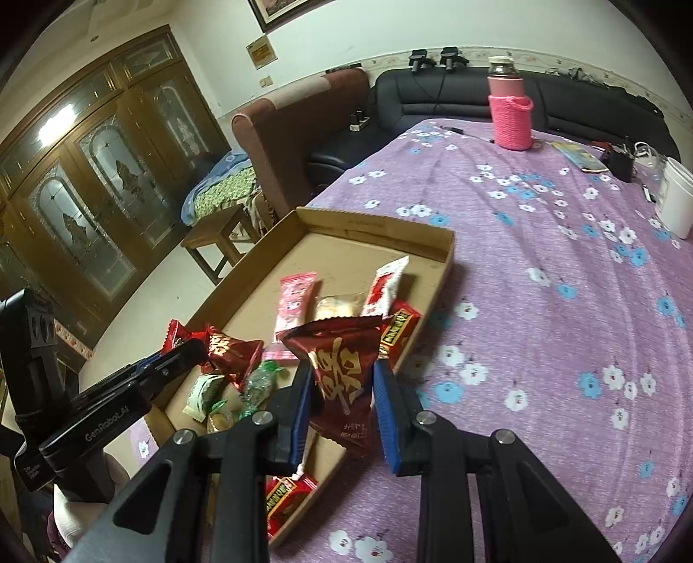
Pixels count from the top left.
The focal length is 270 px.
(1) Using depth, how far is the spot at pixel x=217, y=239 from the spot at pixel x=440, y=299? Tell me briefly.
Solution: 124 centimetres
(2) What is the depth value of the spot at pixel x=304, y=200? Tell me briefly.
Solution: 141 centimetres.
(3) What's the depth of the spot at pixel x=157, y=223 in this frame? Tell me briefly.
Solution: Roughly 236 centimetres from the viewpoint.
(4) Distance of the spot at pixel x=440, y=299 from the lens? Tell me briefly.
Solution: Roughly 23 centimetres.
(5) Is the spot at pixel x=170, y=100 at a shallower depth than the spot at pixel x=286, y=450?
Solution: No
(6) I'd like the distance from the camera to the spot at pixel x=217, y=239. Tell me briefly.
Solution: Maybe 120 centimetres.
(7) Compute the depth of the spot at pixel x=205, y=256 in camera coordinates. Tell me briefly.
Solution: Close to 190 centimetres.
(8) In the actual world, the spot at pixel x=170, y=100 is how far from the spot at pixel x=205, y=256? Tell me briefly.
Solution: Roughly 204 centimetres in a straight line.
